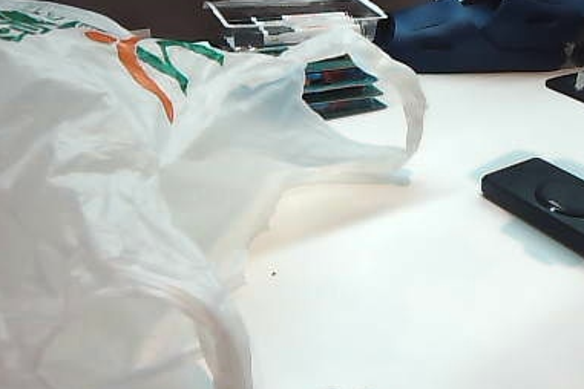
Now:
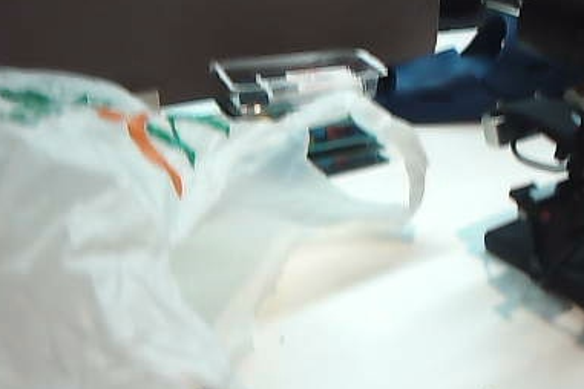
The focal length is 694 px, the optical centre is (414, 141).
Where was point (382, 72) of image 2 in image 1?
[381, 15]
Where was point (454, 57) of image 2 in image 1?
[455, 4]
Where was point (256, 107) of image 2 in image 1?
[250, 47]
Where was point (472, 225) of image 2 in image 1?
[470, 172]
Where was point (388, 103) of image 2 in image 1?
[387, 49]
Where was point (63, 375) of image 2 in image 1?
[47, 294]
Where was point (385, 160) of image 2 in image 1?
[382, 105]
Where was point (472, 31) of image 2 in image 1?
out of view
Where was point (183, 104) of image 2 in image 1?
[175, 44]
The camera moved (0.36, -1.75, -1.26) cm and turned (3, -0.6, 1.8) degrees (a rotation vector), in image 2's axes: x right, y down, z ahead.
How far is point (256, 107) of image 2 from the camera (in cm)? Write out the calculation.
In image 1: (250, 47)
Lens distortion: small
Without the rotation = (250, 47) rotated by (-3, 0.6, -1.8) degrees = (256, 89)
Disparity in y = 89 − 107 = -18 px
Pixels from centre = 89 − 141 = -52 px
Depth = (focal length × move down − pixels from centre × move ahead) / disparity = (694 × (-1.75) − (-52) × (-1.26)) / (-18) = (-1214.5 − 65.52) / (-18) = -1280.02 / (-18) = 71.1 cm
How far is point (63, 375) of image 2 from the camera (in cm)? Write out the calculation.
In image 1: (47, 294)
Lens distortion: small
Without the rotation = (47, 294) rotated by (-3, 0.6, -1.8) degrees = (57, 343)
Disparity in y = 343 − 375 = -32 px
Pixels from centre = 343 − 141 = 202 px
Depth = (focal length × move down − pixels from centre × move ahead) / disparity = (694 × (-1.75) − 202 × (-1.26)) / (-32) = (-1214.5 − (-254.52)) / (-32) = -959.98 / (-32) = 30.0 cm
